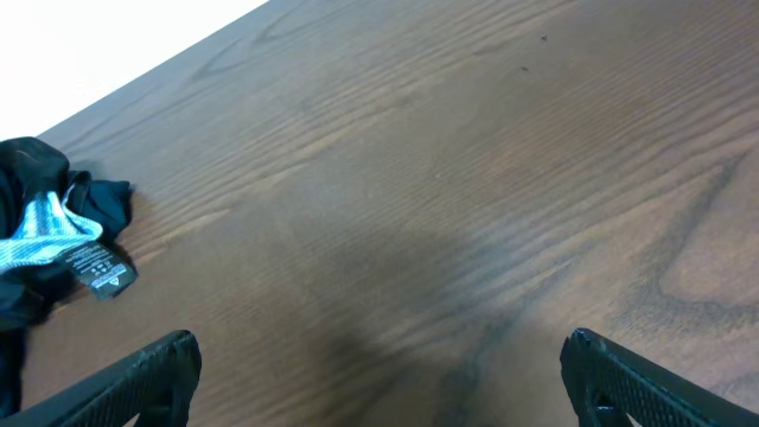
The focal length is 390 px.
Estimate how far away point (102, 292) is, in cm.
28.4
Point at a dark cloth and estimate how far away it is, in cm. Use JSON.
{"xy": [36, 172], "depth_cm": 31.7}
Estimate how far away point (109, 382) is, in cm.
6.7
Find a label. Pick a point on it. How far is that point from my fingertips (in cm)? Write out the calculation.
Where the fingertips would meet: pixel (378, 350), depth ≈ 9.5 cm
Label: pixel (101, 271), depth ≈ 28.7 cm
Forward = object depth − fingertip depth = 28.7 − 9.5 = 19.2 cm
Right of the fingertips ≈ -21.0 cm
Down from the fingertips ≈ 0.9 cm
Straight-line distance = √(forward² + right² + down²) = √(19.2² + (-21.0)² + 0.9²) = 28.5 cm
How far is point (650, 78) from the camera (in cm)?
25.5
